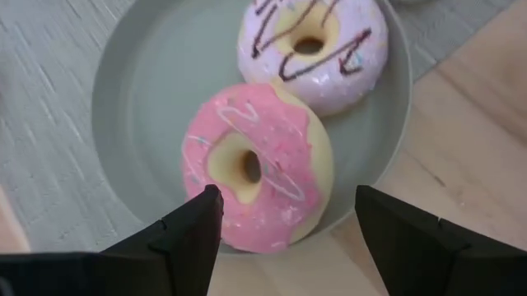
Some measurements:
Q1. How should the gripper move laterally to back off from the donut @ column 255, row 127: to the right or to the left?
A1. right

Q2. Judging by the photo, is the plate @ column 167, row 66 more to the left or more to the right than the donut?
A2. left

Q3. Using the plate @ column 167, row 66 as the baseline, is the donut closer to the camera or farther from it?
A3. closer

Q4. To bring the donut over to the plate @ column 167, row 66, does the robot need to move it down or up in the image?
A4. up

